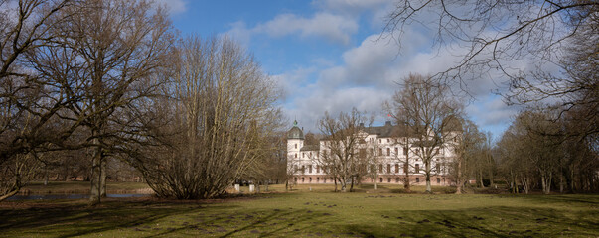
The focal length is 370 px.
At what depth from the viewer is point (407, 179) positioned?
4156 cm

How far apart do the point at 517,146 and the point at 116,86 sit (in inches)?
1565

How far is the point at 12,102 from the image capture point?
11.6 meters

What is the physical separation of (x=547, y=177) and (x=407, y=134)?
16.0 metres

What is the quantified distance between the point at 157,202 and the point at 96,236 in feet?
44.0

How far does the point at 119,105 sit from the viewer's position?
1559 centimetres

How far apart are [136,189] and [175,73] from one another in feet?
91.5

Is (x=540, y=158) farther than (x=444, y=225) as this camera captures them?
Yes

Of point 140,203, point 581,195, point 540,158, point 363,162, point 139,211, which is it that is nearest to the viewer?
point 139,211

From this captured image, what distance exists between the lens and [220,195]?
2825 centimetres

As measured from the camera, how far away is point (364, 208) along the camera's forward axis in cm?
1936

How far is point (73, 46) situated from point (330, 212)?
498 inches

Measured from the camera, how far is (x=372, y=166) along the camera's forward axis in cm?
4981

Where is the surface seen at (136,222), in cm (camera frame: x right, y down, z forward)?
(-563, 358, 1263)

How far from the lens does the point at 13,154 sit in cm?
1246

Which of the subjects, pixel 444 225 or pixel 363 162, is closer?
pixel 444 225

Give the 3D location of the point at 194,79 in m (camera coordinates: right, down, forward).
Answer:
(-7.60, -2.83, 26.41)

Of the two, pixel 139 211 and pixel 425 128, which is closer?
pixel 139 211

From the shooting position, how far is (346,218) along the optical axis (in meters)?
14.5

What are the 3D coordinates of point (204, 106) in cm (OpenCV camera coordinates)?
(-683, -89, 2622)

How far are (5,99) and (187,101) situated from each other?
11185 mm

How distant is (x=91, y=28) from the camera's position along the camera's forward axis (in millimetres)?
15508

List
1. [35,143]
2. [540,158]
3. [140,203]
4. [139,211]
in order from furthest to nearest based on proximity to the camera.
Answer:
[540,158], [140,203], [139,211], [35,143]
